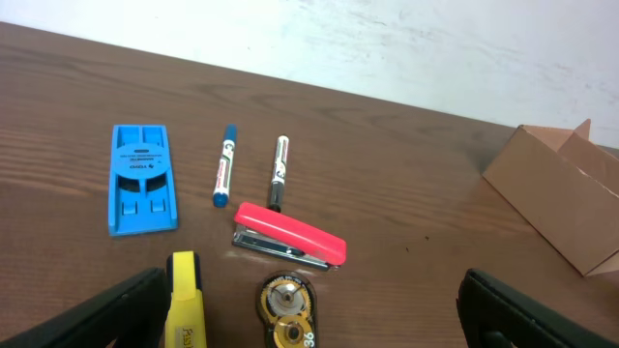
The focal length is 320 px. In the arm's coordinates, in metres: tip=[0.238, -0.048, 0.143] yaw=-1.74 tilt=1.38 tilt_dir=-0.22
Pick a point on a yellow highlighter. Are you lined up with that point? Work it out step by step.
Yellow highlighter: pixel (186, 328)
Going straight down, the gripper lands: below the image
Error right in the image ≈ -0.046 m
Error up in the image ≈ 0.047 m
Image right, in the arm's axes = (cos(yaw), sin(yaw)) = (cos(-1.74), sin(-1.74)) = (-0.168, -0.986)
Image up, in the arm's axes = (-sin(yaw), cos(yaw)) = (0.986, -0.168)
Move = error right · image right + error up · image up = -0.046 · (-0.168, -0.986) + 0.047 · (0.986, -0.168) = (0.054, 0.037) m
Goal = tip + move = (0.238, -0.048) + (0.054, 0.037) = (0.292, -0.011) m
Distance to move = √(0.054² + 0.037²) = 0.065 m
Lined up (within 0.02 m)? 0.065 ≥ 0.02, so no
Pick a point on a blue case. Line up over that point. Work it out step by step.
Blue case: pixel (142, 196)
Going straight down, the gripper lands: below the image
Error right in the image ≈ -0.119 m
Error up in the image ≈ 0.156 m
Image right, in the arm's axes = (cos(yaw), sin(yaw)) = (cos(-1.74), sin(-1.74)) = (-0.168, -0.986)
Image up, in the arm's axes = (-sin(yaw), cos(yaw)) = (0.986, -0.168)
Move = error right · image right + error up · image up = -0.119 · (-0.168, -0.986) + 0.156 · (0.986, -0.168) = (0.174, 0.091) m
Goal = tip + move = (0.238, -0.048) + (0.174, 0.091) = (0.412, 0.043) m
Distance to move = √(0.174² + 0.091²) = 0.196 m
Lined up to begin with (within 0.02 m)? 0.196 ≥ 0.02, so no
